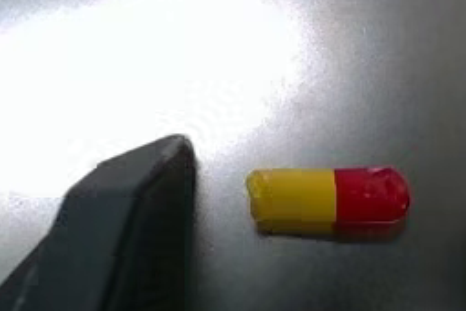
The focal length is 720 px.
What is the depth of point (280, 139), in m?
0.11
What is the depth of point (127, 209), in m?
0.07
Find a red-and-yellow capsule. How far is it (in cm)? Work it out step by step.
Pixel: (291, 200)
Endpoints: (251, 202), (408, 199)
Span in pixels = sqrt((408 - 251)**2 + (202 - 199)**2) = 157 px
Real span ~ 2.2 cm
Depth = focal length * real span / span in pixels = 720 * 2.2 / 157 = 10.1 cm
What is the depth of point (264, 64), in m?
0.11
